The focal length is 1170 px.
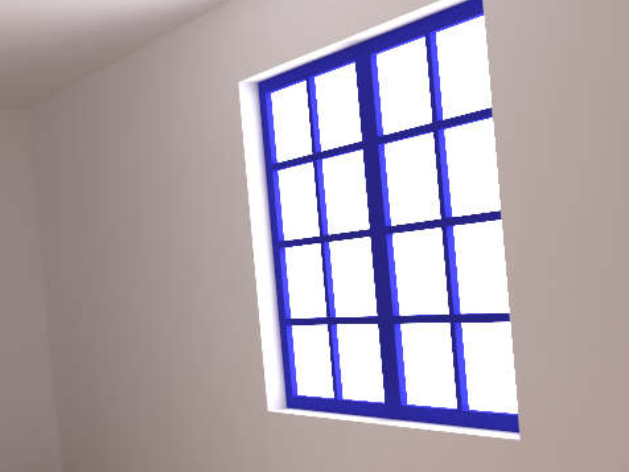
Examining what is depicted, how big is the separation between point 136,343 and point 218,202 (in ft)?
4.37

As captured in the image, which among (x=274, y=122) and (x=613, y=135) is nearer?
(x=613, y=135)

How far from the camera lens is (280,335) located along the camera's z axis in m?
5.16

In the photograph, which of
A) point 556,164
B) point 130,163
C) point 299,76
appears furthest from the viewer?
point 130,163

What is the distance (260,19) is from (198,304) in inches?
57.5

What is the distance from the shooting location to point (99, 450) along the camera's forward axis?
23.0 ft

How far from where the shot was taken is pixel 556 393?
346cm

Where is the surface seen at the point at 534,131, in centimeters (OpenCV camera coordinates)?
(66, -31, 348)

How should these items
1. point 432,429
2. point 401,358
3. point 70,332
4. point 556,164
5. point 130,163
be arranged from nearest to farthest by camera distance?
1. point 556,164
2. point 432,429
3. point 401,358
4. point 130,163
5. point 70,332

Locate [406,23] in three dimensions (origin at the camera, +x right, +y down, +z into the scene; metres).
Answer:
(0.33, -0.75, 4.17)

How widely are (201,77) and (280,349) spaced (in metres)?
1.32

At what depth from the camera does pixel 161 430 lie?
6.16 m

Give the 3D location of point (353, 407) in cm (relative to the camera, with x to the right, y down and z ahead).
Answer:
(16, 69, 467)

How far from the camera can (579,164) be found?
3.32 meters

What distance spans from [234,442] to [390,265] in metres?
1.48

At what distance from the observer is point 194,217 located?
563 centimetres

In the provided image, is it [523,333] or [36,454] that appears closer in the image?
[523,333]

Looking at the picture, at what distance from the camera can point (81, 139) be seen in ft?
22.7

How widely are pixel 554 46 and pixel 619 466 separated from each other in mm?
1220

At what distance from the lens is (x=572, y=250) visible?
3.36 m

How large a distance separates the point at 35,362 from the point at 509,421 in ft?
14.9

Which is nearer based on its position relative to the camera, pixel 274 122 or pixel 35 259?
pixel 274 122

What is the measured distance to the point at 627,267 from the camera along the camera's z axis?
3175 mm
